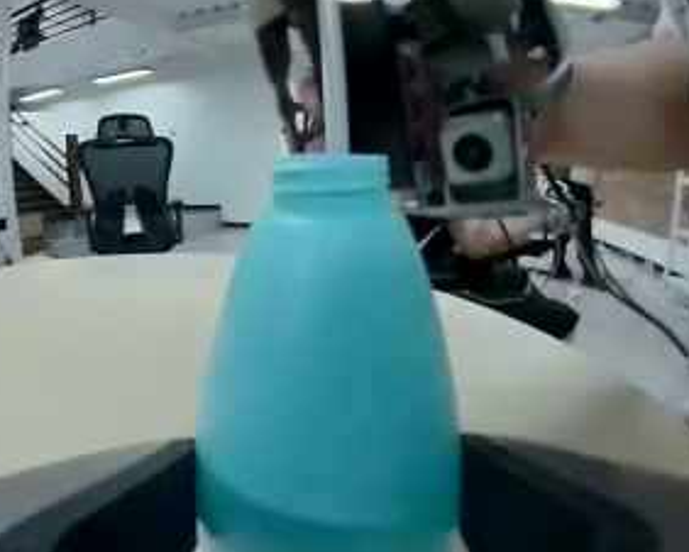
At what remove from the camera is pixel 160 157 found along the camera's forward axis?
1764 millimetres

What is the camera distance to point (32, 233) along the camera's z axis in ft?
8.55

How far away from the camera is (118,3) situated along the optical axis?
280.8cm

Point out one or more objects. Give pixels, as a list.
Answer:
- white dip tube (331, 74)
- turquoise spray bottle (326, 418)

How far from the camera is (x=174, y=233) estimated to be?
2031mm
